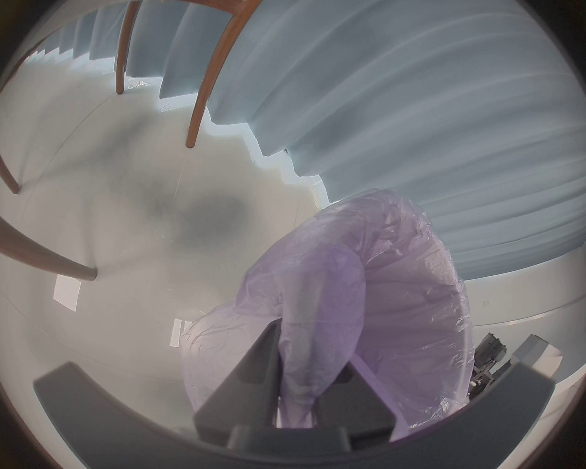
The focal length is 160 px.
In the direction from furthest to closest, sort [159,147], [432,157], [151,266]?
[432,157] > [159,147] > [151,266]

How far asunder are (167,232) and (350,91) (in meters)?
0.58

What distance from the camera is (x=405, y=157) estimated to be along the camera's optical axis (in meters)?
0.46

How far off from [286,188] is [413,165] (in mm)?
472

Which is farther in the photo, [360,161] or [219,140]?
[360,161]

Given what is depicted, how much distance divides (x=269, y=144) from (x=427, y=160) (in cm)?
53.5

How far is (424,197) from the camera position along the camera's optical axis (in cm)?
57.9

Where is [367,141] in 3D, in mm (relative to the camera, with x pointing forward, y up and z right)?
(438, 288, 230)

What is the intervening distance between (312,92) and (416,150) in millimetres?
383

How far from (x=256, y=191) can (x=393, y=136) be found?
48.3 cm

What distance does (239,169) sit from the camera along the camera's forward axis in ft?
1.64

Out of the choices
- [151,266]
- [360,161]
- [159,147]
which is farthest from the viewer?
[360,161]

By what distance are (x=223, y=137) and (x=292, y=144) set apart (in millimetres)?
249

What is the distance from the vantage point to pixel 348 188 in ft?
2.14

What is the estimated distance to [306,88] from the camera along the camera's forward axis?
1.121ft

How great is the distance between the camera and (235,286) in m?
0.42

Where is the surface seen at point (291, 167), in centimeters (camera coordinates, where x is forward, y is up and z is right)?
(66.2, 28.4, -0.6)

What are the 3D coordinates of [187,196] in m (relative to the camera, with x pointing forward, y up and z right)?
(0.380, 0.103, -0.279)

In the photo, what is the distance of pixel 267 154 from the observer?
1.749 feet

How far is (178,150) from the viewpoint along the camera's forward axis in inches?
14.80

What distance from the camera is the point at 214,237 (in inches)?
16.16

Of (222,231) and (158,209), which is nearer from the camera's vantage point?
(158,209)

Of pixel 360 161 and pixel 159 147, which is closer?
pixel 159 147
